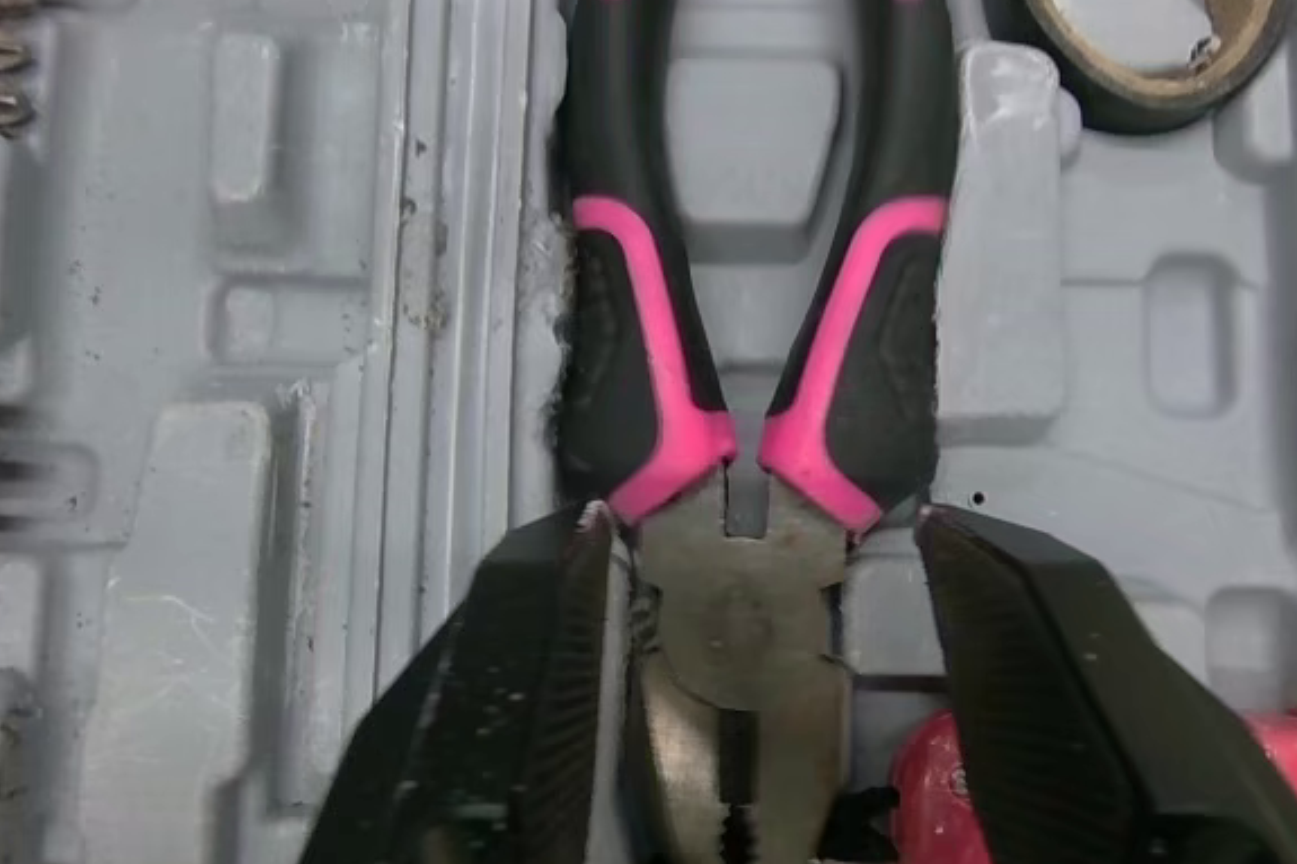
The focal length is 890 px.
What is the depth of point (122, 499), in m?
0.125
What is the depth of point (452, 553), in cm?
11.0
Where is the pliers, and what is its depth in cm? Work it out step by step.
Location: (740, 682)
Edges: (557, 445), (934, 448)
Span in pixels = √((934 − 557)² + (448 − 445)²) = 377 px
True span ≈ 4.9 cm
Depth = focal length × true span ÷ span in pixels = 890 × 4.9 ÷ 377 = 11.6 cm
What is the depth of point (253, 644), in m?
0.111
